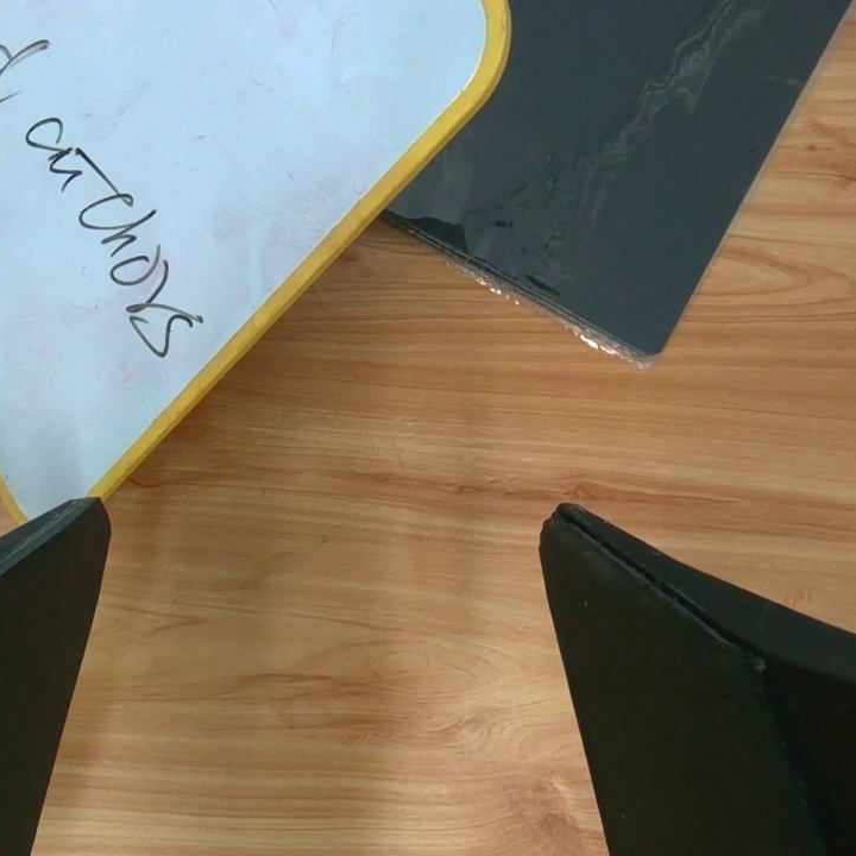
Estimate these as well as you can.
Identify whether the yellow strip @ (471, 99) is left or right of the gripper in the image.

right

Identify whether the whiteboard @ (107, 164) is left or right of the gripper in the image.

left

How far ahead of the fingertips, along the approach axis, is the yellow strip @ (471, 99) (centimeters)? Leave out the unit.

12.3

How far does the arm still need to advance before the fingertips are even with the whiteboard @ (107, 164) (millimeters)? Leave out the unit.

175

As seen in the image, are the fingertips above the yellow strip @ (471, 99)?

no

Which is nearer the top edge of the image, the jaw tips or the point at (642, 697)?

the jaw tips

